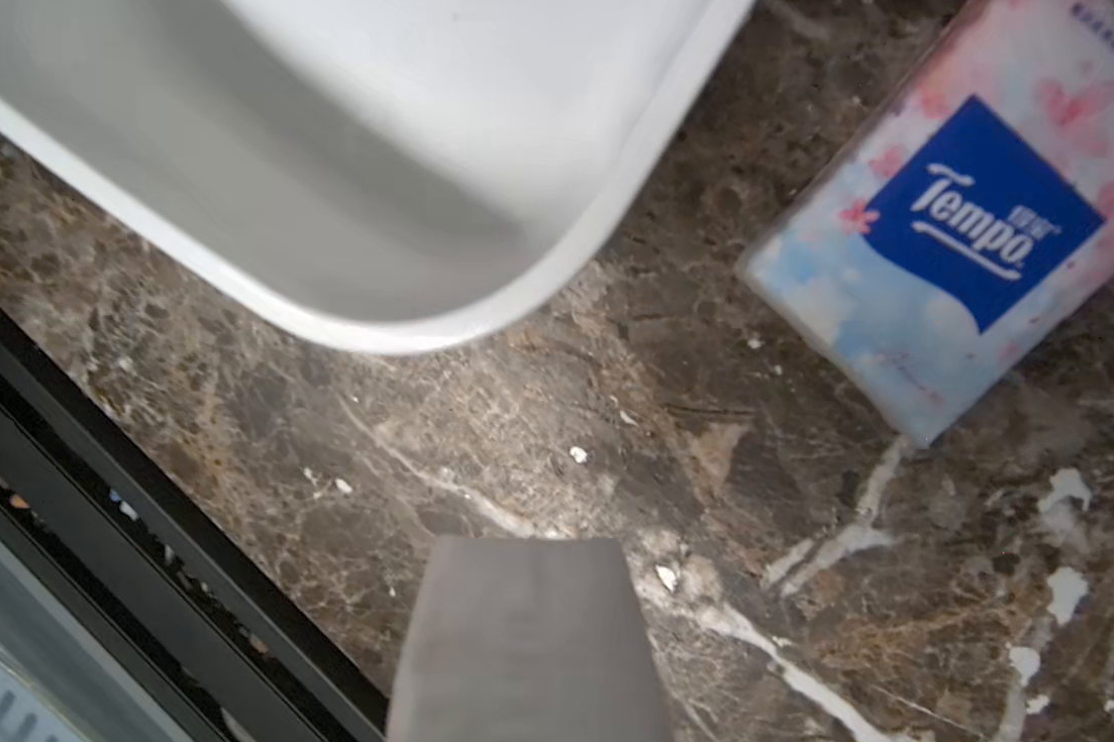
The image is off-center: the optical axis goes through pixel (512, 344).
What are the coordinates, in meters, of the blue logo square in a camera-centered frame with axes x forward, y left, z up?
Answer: (0.126, -0.088, 0.025)
